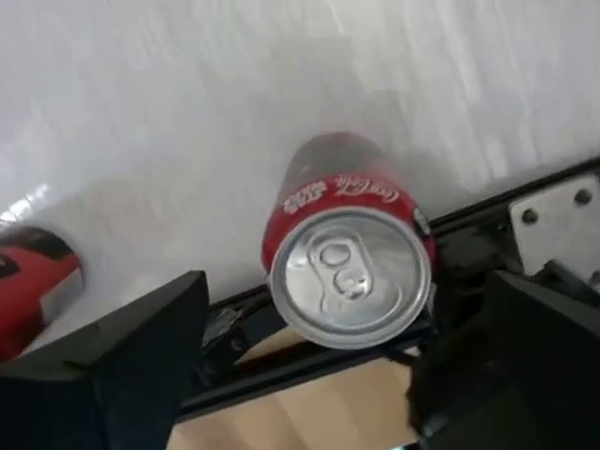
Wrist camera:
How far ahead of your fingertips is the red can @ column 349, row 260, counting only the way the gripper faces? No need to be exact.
3 centimetres
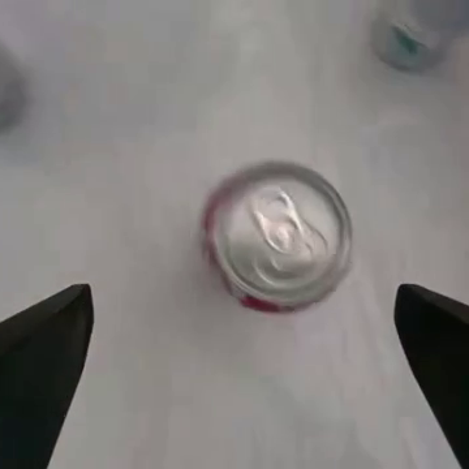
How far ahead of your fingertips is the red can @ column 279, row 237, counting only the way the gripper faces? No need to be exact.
6 centimetres
